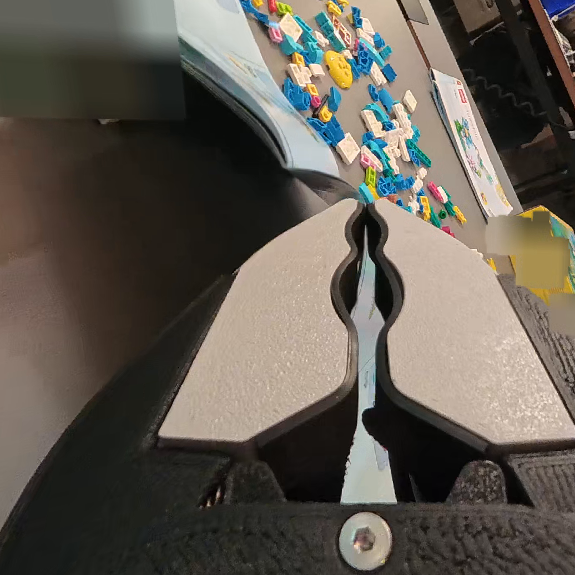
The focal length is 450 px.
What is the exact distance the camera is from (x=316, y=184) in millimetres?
198

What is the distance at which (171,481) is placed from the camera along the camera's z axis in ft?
0.21

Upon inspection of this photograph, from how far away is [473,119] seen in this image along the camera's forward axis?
58.3 centimetres

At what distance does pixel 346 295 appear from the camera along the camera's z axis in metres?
0.10

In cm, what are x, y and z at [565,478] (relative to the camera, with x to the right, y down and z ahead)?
(3.7, 2.5, 5.7)

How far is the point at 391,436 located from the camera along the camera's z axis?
76 mm

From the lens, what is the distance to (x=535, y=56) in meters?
1.40

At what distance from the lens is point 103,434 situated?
0.07 meters

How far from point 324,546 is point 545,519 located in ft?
0.08

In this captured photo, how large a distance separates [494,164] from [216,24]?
0.54m

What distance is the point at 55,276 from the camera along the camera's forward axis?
6.30 inches

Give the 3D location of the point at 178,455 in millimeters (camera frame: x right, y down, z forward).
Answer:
(-14, 22, 69)

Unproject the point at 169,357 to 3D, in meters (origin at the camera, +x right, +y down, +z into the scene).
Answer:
(-0.018, 0.011, 0.082)

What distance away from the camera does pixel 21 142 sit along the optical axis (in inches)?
6.39
